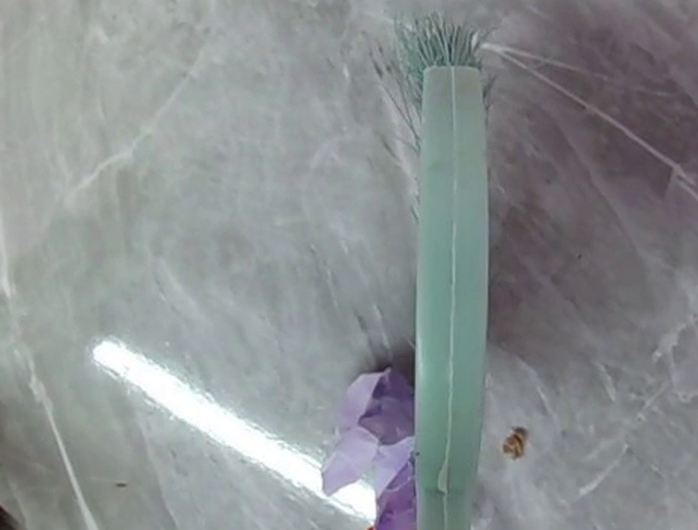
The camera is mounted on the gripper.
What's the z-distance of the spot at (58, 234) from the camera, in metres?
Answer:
0.268 m.
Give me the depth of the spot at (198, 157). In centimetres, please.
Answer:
24.9 cm.
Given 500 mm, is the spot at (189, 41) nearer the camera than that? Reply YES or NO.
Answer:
YES.
